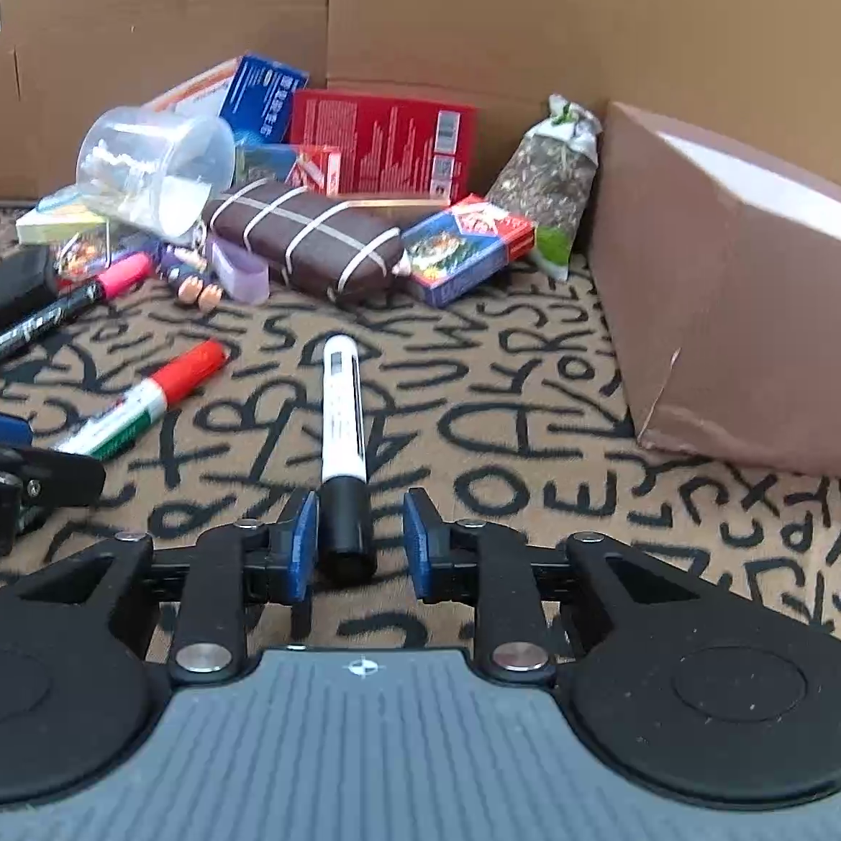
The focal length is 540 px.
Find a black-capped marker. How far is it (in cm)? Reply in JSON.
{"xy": [343, 435], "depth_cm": 19.4}
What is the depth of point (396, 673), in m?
0.06
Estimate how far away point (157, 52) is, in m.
0.40
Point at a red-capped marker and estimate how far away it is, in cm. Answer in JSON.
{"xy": [147, 403], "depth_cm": 20.9}
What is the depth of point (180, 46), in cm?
39.0
